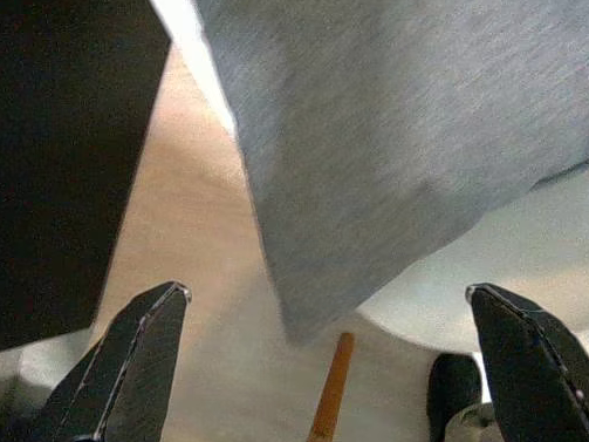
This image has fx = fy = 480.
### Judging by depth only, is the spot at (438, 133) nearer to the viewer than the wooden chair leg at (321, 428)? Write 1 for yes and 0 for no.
1

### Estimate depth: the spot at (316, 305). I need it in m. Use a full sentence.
The depth of the spot at (316, 305) is 0.204 metres.

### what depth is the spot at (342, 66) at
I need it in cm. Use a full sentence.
The spot at (342, 66) sits 16.7 centimetres from the camera.

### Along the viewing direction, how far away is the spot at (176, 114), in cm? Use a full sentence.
Seen from the camera, the spot at (176, 114) lies at a depth of 78.2 centimetres.

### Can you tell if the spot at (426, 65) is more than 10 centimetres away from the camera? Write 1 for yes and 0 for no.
1

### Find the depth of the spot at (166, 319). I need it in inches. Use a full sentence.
The range from the camera to the spot at (166, 319) is 3.8 inches.

